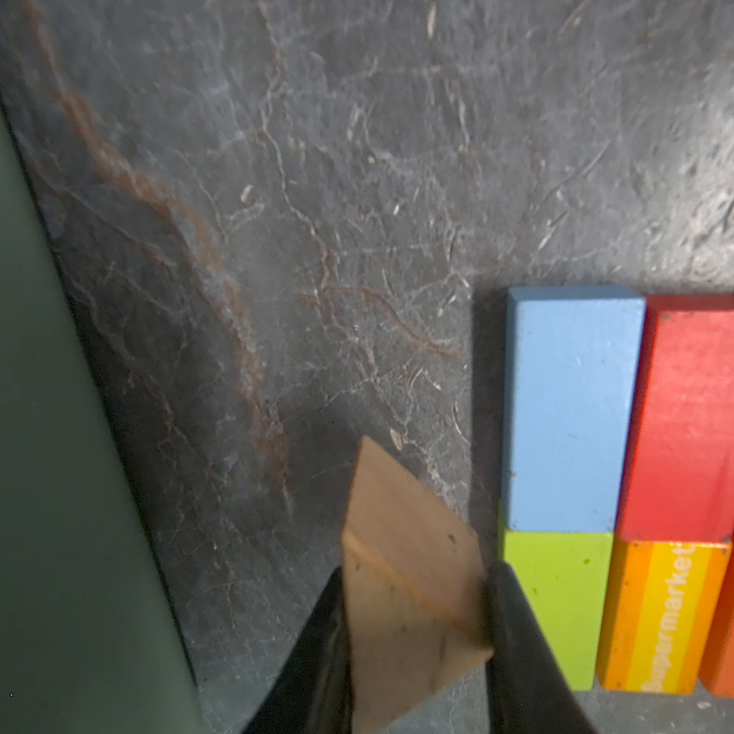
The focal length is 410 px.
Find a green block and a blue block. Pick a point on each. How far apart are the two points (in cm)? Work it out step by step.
Green block: pixel (561, 563), depth ≈ 11.7 cm
Blue block: pixel (573, 329), depth ≈ 9.4 cm
Gap across the image ≈ 6.1 cm
Depth gap = 11.7 - 9.4 = 2.3 cm
Total distance = √(gap across the image² + depth gap²) = √(6.1² + 2.3²) = 6.5 cm
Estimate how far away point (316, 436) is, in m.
0.12
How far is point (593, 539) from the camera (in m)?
0.11
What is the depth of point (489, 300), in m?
0.11
